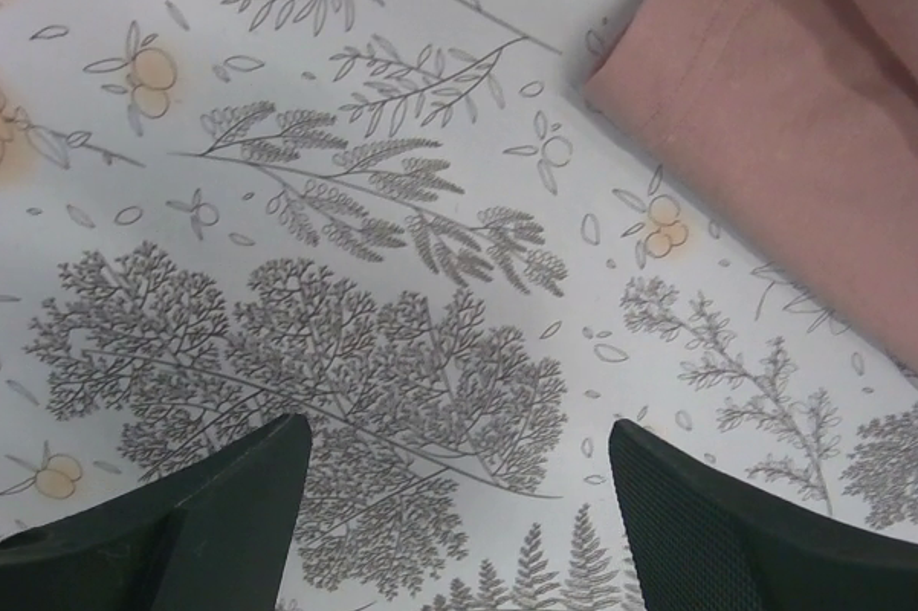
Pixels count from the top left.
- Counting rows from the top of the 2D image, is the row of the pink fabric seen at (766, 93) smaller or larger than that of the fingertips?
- smaller
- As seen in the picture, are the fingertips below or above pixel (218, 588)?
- above
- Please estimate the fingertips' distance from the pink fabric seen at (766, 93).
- ~129 millimetres
